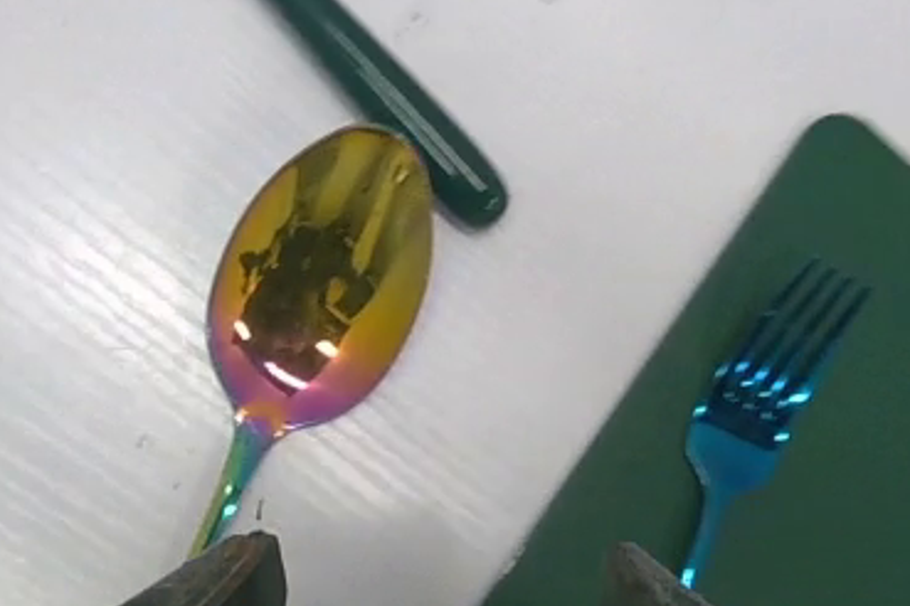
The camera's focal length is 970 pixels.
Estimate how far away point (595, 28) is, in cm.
23.5
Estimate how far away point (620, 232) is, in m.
0.235
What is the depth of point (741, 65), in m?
0.243
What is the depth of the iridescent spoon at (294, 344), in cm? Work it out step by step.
True size ≈ 3.8 cm
Edges: (210, 302), (375, 385)
Apparent size = √((375 − 210)² + (385 − 302)²) = 185 px
Depth = focal length × true size ÷ apparent size = 970 × 3.8 ÷ 185 = 19.9 cm
